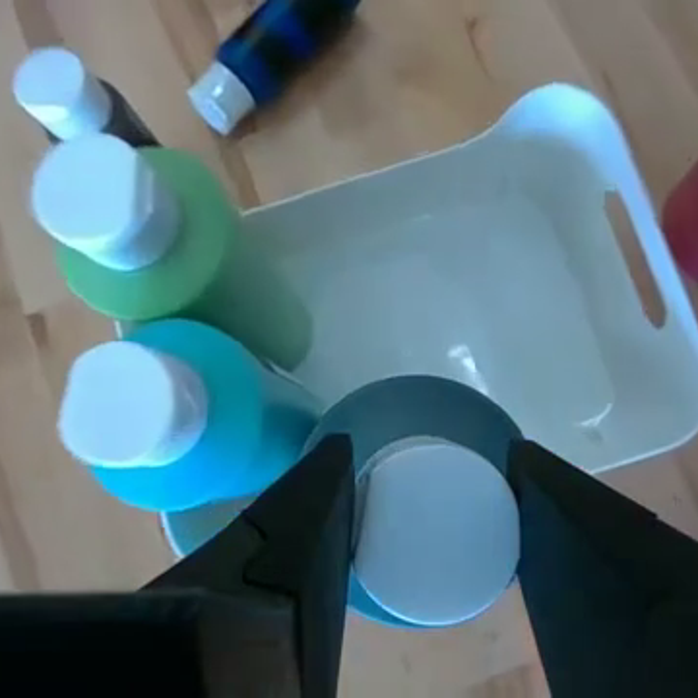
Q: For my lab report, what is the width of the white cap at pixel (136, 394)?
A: 0.031 metres
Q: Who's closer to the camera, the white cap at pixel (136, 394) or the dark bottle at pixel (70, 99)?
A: the white cap
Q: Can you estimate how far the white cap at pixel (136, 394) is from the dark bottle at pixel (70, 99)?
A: 0.146 metres
